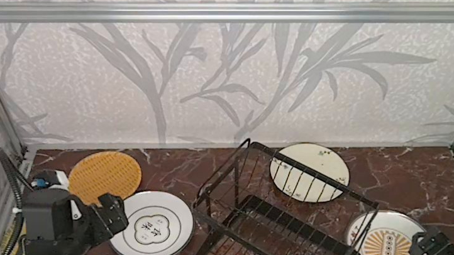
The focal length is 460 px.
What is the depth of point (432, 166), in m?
1.217
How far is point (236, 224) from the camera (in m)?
1.058
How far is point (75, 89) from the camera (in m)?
1.149
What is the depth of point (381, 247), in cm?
104.5
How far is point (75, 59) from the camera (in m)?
1.082
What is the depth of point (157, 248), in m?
1.049
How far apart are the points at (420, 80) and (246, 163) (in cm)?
55.3
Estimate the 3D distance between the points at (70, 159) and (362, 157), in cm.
77.7
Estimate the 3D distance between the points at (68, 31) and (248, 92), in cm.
44.2
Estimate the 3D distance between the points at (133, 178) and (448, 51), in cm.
80.9
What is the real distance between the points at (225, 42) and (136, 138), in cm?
38.5
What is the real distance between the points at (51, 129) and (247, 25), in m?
0.594
